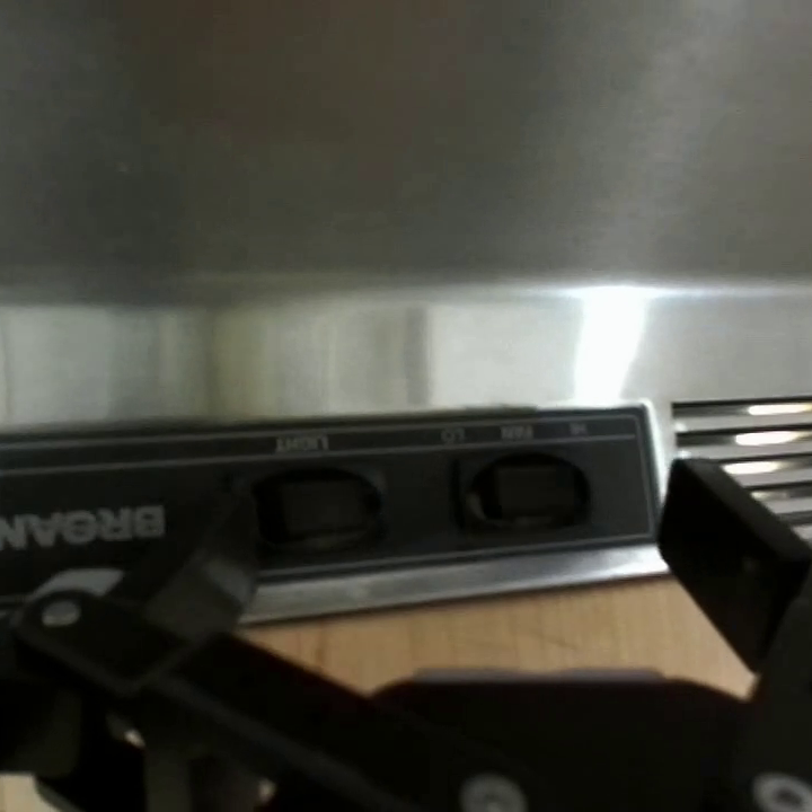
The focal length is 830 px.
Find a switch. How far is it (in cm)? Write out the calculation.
Pixel: (317, 505)
Edge pixels: (315, 470), (321, 551)
Apparent size = √((321 − 315)² + (551 − 470)²) = 81 px
True size ≈ 1.5 cm
Depth = focal length × true size ÷ apparent size = 830 × 1.5 ÷ 81 = 15.4 cm
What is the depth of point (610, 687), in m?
0.095
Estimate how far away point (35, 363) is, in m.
0.145
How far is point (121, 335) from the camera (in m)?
0.150
